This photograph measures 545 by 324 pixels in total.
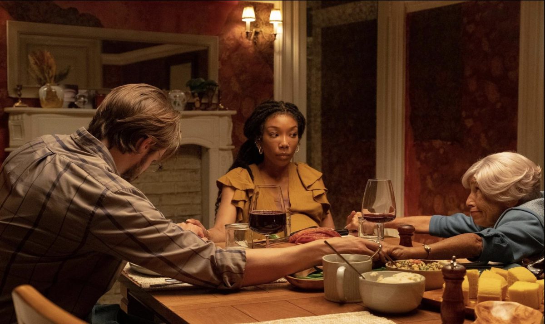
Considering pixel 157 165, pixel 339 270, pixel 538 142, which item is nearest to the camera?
pixel 339 270

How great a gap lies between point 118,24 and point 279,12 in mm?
1364

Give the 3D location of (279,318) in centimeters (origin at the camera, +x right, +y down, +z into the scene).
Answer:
(2, 34, 141)

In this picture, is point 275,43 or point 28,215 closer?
point 28,215

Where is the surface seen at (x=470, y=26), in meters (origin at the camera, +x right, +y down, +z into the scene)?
(1.57, -1.08, 5.06)

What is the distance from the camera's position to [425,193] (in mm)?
5602

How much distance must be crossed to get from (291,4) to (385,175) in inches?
69.9

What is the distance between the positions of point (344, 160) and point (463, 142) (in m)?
1.20

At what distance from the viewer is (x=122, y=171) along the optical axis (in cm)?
182

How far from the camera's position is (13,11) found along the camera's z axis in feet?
15.2

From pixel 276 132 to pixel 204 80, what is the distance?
2.29m

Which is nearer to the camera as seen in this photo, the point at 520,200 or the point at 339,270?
the point at 339,270

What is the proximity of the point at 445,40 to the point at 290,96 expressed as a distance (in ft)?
4.59

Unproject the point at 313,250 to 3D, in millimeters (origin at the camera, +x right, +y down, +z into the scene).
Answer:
(107, 234, 1681)

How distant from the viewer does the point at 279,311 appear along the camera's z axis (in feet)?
4.78

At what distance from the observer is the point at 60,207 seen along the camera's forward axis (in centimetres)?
154

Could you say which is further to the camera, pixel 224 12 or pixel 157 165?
pixel 224 12

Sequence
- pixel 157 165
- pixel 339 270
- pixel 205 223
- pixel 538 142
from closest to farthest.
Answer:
1. pixel 339 270
2. pixel 157 165
3. pixel 538 142
4. pixel 205 223

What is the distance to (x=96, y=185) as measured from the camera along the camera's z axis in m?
1.54

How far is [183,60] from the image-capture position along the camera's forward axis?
5.26 metres

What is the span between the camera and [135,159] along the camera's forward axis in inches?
71.0

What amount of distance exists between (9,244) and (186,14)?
157 inches

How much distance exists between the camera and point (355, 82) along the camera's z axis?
5996 millimetres
